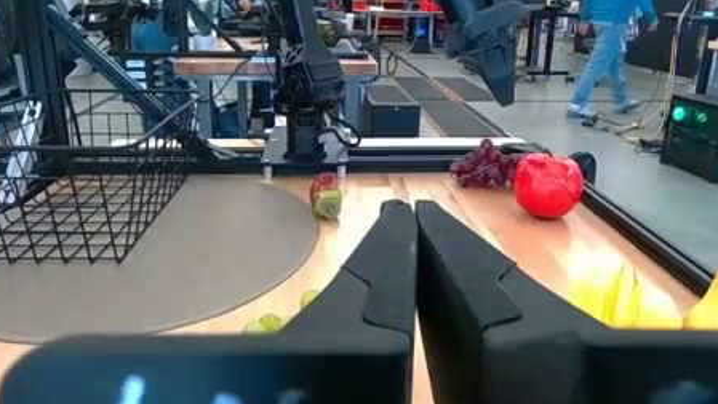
The depth of the glossy red toy apple at (549,178) is 60.3 centimeters.
The glossy red toy apple at (549,178) is roughly 7.6 centimeters across.
